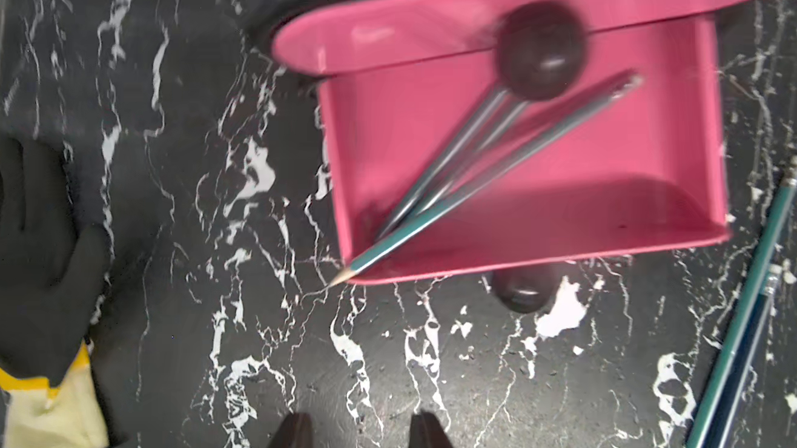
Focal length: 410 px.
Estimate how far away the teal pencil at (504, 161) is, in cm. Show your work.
True size ~ 17.4 cm
Edges: (337, 274), (636, 74)
Apparent size = sqrt((636 - 337)**2 + (274 - 74)**2) = 360 px
Distance from the camera = focal length * true size / apparent size = 410 * 17.4 / 360 = 19.8 cm
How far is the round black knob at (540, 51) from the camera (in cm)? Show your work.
True size ~ 2.8 cm
Edges: (496, 51), (585, 51)
Apparent size = 585 - 496 = 89 px
Distance from the camera = focal length * true size / apparent size = 410 * 2.8 / 89 = 12.9 cm
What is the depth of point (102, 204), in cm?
32.5
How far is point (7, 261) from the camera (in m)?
0.305
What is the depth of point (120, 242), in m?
0.322
